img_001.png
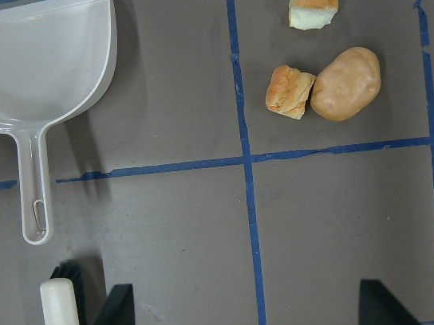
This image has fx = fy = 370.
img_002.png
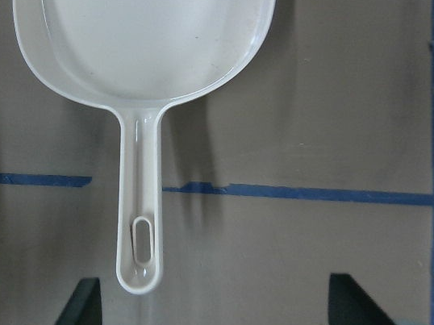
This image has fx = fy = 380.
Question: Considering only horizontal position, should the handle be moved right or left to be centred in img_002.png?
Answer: right

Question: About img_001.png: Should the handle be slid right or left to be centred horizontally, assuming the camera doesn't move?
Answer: right

